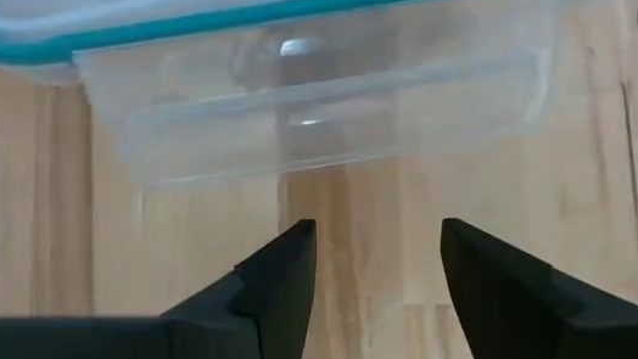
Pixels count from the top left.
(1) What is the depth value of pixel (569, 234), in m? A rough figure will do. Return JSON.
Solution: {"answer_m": 0.14}
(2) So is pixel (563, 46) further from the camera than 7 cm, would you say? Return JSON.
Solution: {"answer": true}
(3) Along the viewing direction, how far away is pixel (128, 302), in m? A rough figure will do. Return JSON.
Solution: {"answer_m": 0.15}
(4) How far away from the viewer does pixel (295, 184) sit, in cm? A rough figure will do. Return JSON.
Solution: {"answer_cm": 15}
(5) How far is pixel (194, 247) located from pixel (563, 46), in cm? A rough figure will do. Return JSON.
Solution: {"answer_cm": 16}
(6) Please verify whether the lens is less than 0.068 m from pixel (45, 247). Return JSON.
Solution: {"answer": false}
